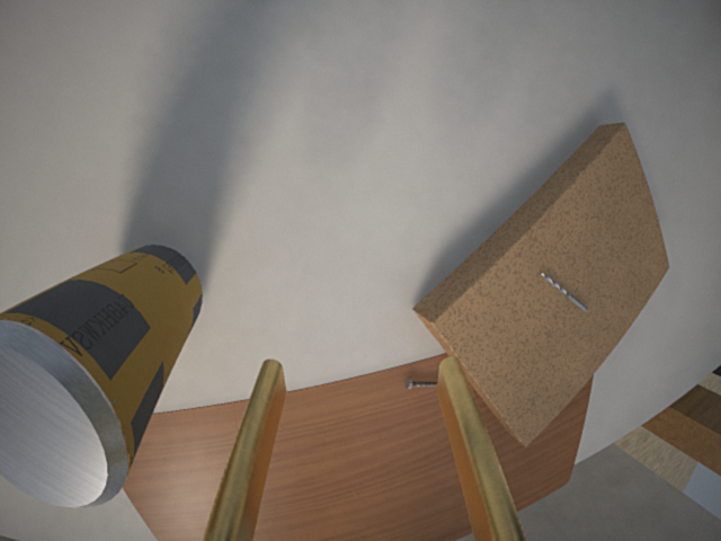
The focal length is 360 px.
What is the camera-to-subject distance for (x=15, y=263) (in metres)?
0.148

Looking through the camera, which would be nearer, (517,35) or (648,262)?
(517,35)

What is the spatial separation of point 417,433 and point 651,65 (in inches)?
16.24

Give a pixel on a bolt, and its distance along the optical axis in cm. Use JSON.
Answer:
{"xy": [411, 383], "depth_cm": 22.1}

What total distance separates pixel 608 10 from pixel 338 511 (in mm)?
492

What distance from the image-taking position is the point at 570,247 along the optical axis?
210mm

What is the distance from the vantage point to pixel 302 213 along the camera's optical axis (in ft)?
0.627

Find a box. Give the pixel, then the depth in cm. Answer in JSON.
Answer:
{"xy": [530, 317], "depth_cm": 21.1}

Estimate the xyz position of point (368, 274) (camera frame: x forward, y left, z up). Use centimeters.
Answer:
(20.7, -0.5, -0.2)

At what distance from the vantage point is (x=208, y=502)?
0.209 m

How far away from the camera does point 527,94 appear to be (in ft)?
0.697

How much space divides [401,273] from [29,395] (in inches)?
7.42

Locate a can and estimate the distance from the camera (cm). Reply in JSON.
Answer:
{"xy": [90, 373], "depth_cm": 5.9}

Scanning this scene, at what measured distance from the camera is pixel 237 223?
18.3 cm

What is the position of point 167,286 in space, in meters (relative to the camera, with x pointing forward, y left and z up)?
(0.128, 0.075, -0.006)

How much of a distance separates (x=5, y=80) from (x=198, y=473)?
0.286 m

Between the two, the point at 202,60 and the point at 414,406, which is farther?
the point at 414,406

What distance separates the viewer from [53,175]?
0.148 metres

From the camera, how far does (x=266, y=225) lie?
187 millimetres
